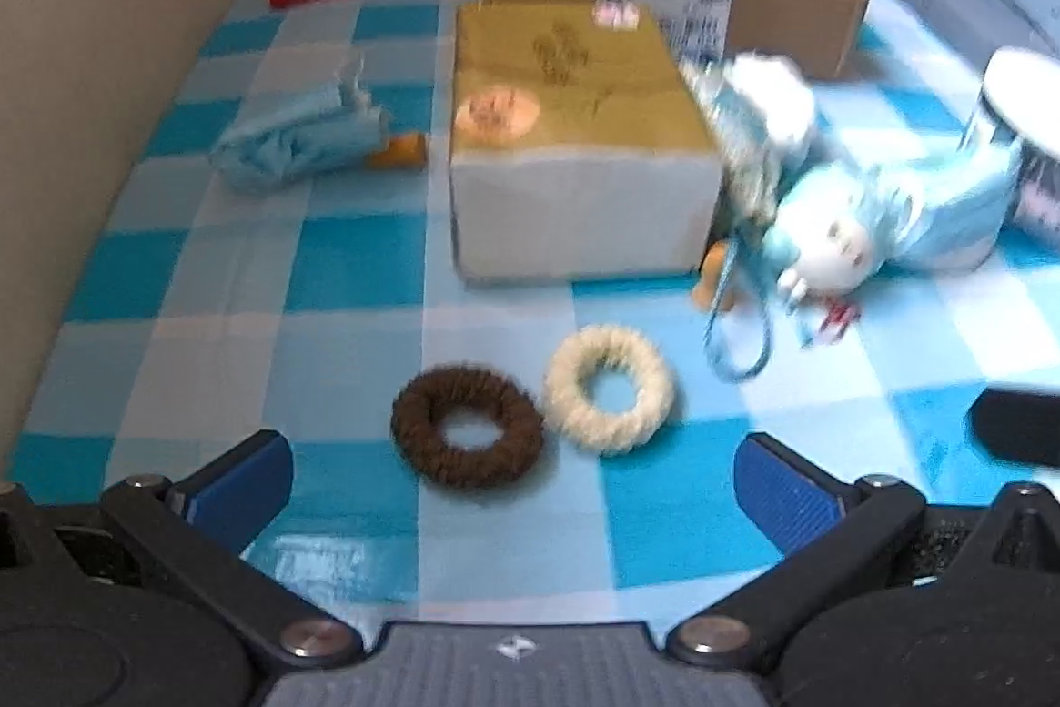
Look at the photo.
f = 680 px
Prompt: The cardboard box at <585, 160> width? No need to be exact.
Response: 92 mm

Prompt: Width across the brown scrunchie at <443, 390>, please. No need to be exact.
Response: 47 mm

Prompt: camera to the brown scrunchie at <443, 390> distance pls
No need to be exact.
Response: 217 mm

